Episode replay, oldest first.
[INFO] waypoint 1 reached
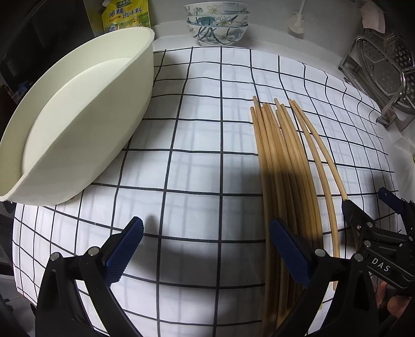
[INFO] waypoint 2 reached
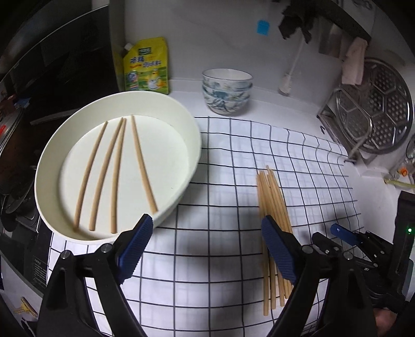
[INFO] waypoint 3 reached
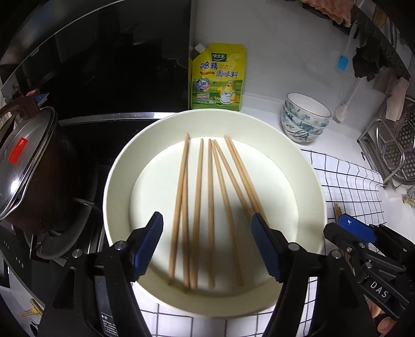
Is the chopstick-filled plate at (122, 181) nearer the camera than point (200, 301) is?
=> No.
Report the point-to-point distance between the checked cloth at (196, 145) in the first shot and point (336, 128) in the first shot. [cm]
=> 20.1
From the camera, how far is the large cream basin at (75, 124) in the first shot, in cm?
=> 6.6
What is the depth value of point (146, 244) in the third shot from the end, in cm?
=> 11.2
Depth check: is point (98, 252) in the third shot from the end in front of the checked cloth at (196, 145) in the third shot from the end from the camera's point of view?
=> Yes.
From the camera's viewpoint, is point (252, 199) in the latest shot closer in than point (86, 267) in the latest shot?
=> No.
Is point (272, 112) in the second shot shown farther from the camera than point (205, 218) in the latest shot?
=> Yes.
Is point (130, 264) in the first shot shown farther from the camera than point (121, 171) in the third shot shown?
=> No.
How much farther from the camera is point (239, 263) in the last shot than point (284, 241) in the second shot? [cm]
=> 10.0
